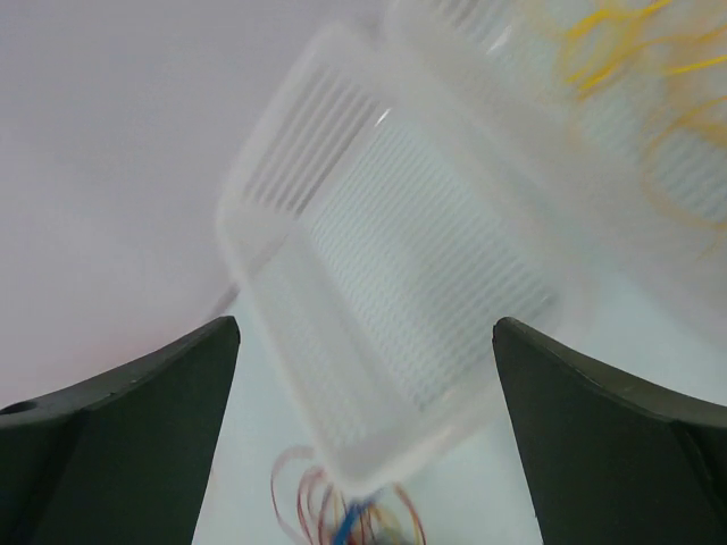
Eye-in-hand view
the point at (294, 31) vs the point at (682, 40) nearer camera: The point at (682, 40).
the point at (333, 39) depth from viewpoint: 40.0cm.
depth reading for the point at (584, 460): 8.7cm.
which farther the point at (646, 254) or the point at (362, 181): The point at (362, 181).
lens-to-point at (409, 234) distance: 45.0cm.
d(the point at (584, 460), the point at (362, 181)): 43.6cm.
